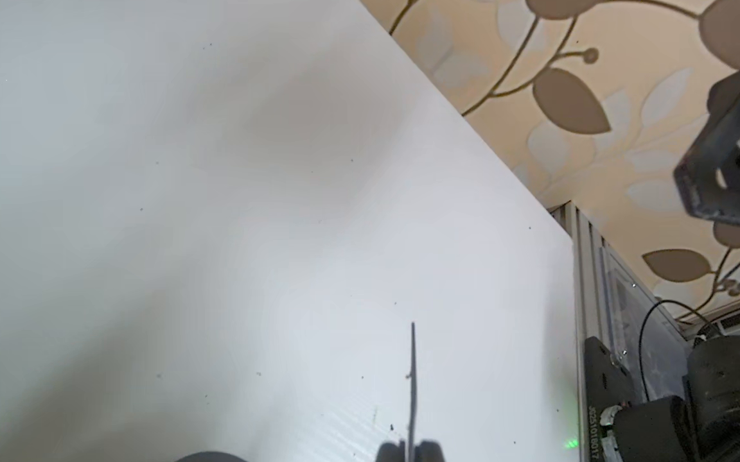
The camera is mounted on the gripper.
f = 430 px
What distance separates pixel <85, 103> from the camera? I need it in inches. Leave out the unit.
8.6

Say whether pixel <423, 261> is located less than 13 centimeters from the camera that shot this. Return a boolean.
False

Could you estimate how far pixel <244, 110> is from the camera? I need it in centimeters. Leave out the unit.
27.6

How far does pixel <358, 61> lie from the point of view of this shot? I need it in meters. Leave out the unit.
0.387

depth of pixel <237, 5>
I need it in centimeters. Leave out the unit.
31.7

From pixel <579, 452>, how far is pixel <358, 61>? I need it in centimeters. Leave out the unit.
35.8

